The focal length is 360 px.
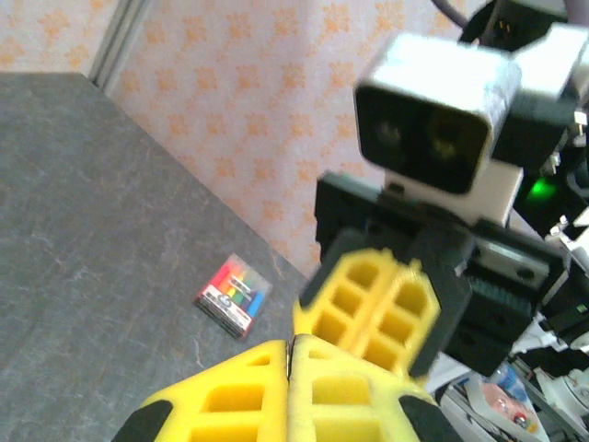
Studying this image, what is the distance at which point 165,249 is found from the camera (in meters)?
0.580

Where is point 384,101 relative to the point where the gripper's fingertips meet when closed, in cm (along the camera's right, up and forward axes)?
(2.7, 7.1, 1.5)

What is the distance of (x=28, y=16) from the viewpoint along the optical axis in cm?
58.6

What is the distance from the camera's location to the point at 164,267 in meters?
0.554

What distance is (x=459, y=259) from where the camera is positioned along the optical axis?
131 millimetres

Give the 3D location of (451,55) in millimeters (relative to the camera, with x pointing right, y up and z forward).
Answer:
(46, 47, 102)

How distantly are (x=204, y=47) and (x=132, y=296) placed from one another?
0.515 metres

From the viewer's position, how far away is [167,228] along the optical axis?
24.18 inches

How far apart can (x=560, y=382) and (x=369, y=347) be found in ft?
4.598

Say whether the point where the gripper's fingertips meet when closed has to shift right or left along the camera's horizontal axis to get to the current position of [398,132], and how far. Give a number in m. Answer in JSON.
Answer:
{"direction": "right", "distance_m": 0.034}

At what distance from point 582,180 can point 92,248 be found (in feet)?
1.744

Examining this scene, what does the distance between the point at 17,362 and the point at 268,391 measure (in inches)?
16.07

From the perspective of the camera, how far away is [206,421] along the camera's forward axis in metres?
0.059

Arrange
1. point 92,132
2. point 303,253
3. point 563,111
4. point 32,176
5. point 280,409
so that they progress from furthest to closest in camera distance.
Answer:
1. point 303,253
2. point 92,132
3. point 32,176
4. point 563,111
5. point 280,409

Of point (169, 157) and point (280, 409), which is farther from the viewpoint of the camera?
point (169, 157)

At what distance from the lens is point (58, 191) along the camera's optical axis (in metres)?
0.522

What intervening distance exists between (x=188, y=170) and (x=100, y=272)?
34.3cm

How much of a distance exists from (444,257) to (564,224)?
0.132 metres

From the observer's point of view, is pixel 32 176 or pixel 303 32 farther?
pixel 303 32

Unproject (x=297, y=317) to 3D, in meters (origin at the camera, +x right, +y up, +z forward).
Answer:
(0.003, -0.034, 0.129)

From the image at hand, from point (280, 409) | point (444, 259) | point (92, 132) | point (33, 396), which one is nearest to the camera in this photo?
point (280, 409)

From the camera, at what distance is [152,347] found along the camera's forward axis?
1.494 feet

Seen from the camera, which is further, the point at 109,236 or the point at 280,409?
the point at 109,236

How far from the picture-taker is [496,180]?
0.430ft

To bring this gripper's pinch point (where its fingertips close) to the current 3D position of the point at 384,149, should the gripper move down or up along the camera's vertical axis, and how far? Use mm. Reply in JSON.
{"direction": "up", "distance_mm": 60}

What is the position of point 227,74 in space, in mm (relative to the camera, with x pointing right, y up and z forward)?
(-127, 300, 733)

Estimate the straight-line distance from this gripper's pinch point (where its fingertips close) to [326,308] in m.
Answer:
0.037
